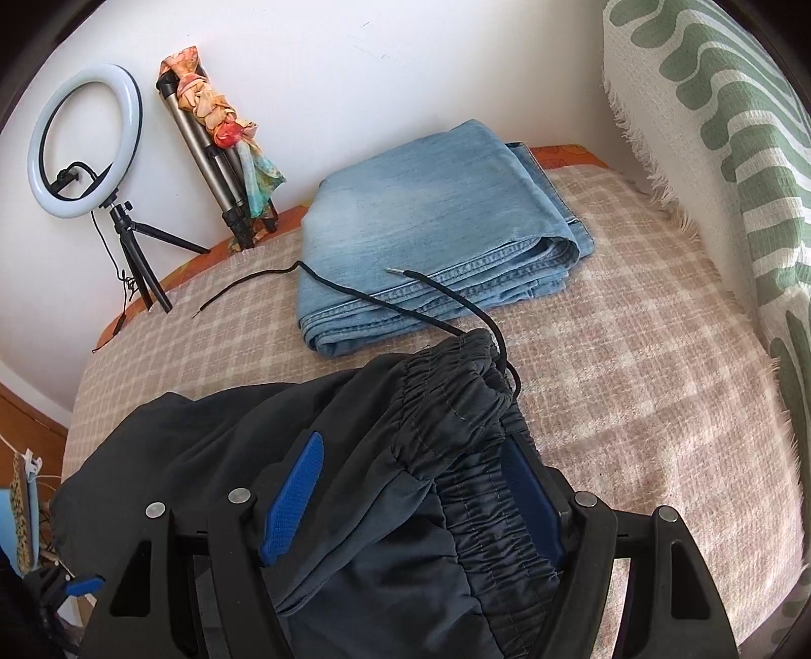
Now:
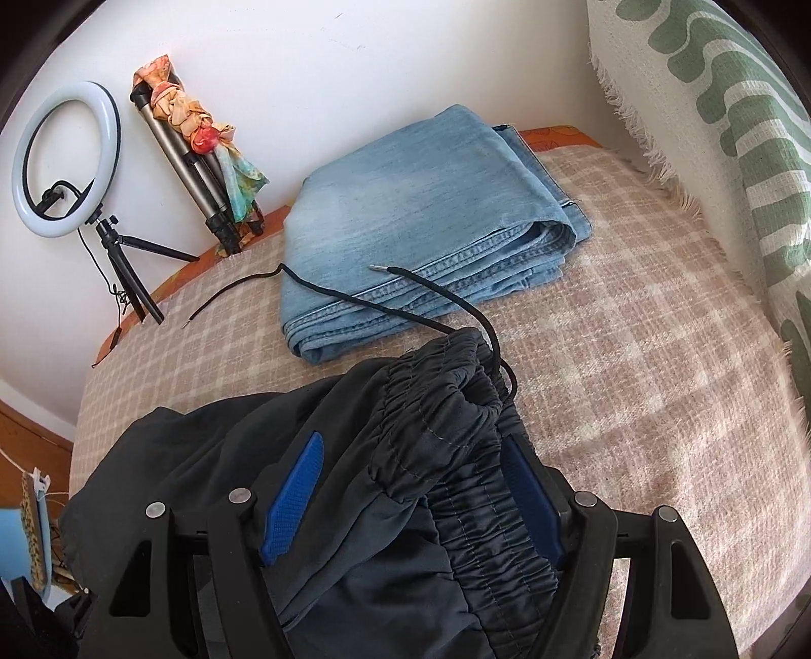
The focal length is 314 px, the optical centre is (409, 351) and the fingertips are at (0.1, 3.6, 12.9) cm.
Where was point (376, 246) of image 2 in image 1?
[393, 250]
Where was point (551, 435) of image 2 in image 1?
[550, 432]
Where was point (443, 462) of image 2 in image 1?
[463, 441]
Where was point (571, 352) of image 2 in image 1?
[570, 357]
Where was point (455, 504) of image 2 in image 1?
[462, 490]
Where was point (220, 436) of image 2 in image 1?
[230, 424]
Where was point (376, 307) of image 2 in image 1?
[392, 307]
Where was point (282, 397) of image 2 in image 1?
[295, 388]
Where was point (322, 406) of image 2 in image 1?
[339, 396]
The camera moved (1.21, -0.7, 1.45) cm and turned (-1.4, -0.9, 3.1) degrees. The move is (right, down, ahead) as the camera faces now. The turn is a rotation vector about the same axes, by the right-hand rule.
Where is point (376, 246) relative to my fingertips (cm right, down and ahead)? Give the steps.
Same point in image 1: (393, 250)
Lens distortion: small
Corrected for the turn = (393, 250) rotated by (1.4, 0.9, -3.1) degrees = (392, 242)
Parallax in x = 392 − 376 = 16 px
Pixels from centre = 392 − 409 = -17 px
Depth = (focal length × move right − pixels from centre × move ahead) / parallax = (314 × 1.21 − (-17) × 1.45) / 16 = (379.94 − (-24.65)) / 16 = 404.59 / 16 = 25.3 cm
Right of the camera ≈ -2.7 cm
Down from the camera ≈ -8.8 cm
From the fingertips = (right, down, depth) − fingertips = (-2.7, -8.8, 25.3) − (0.1, 3.6, 12.9) = (-2.8, -12.4, 12.4) cm
Between the fingers? no
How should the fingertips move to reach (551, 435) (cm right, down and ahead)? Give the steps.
Same point in image 1: (550, 432)
Lens distortion: large, but it mostly cancels out here
Corrected for the turn = (550, 432) rotated by (1.4, 0.9, -3.1) degrees = (559, 417)
Parallax in y = 417 − 435 = -18 px
Pixels from centre = 417 − 351 = 66 px
Depth = (focal length × move down − pixels from centre × move ahead) / parallax = (314 × (-0.7) − 66 × 1.45) / (-18) = (-219.8 − 95.7) / (-18) = -315.5 / (-18) = 17.5 cm
Right of the camera ≈ 8.8 cm
Down from the camera ≈ 5.2 cm
From the fingertips = (right, down, depth) − fingertips = (8.8, 5.2, 17.5) − (0.1, 3.6, 12.9) = (8.7, 1.6, 4.6) cm
Between the fingers? no
